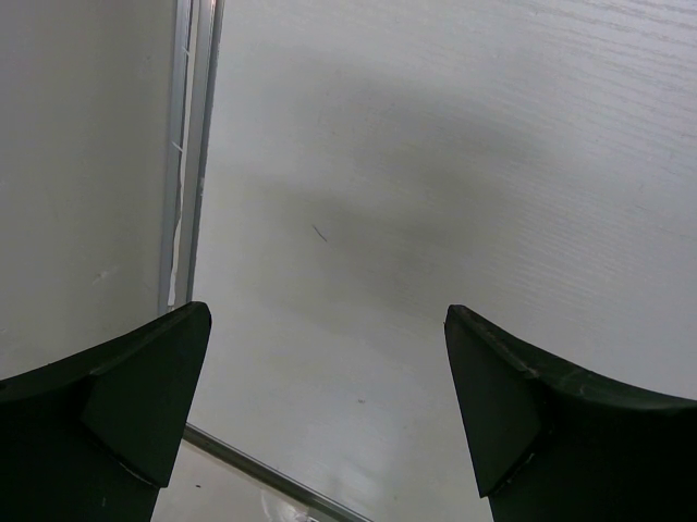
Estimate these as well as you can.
**distance from camera to the spot at <115, 148>? Report lengths in centimetres.**
29.5 centimetres.

**The spot at <167, 126> or the spot at <94, 398>, which one's closer?**
The spot at <94, 398>.

**How far would I have to move to get from the spot at <102, 133> to the spot at <71, 266> in a straight line? Report lengths in centimetres.**
9.9 centimetres.

**I'd like to know the distance between the spot at <167, 126> and the spot at <94, 398>. Report lengths in centimetres.**
26.7 centimetres.

**The spot at <305, 70> vs the spot at <71, 266>: is the first one farther from the camera? (yes/no)**
No.

